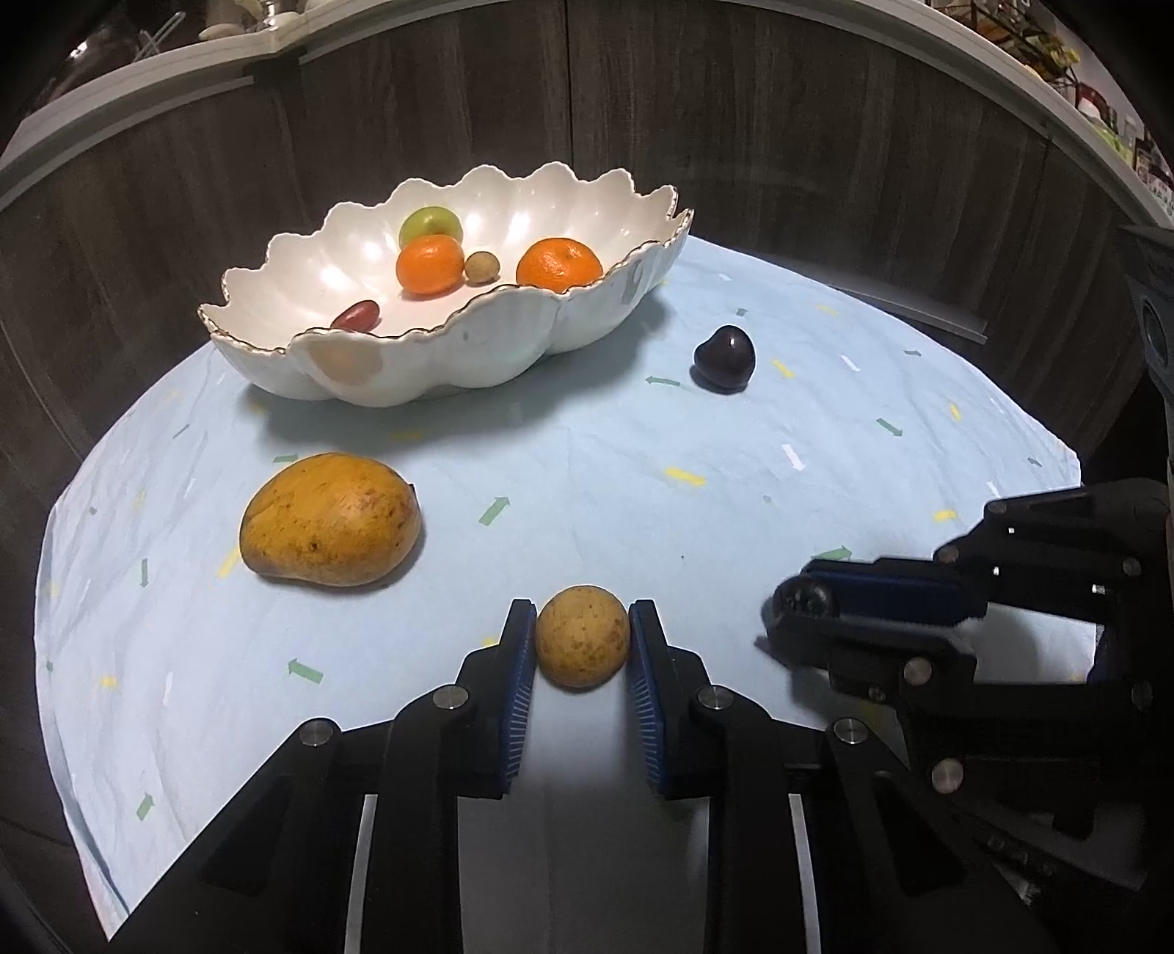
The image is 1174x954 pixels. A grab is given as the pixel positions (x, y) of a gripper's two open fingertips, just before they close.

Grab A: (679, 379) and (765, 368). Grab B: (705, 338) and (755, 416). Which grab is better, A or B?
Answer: A

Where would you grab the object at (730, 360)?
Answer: [[679, 370], [765, 374]]

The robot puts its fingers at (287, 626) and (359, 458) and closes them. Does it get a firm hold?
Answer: Yes

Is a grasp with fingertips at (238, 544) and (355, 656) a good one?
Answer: No

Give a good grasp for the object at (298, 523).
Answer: [[295, 641], [357, 451]]

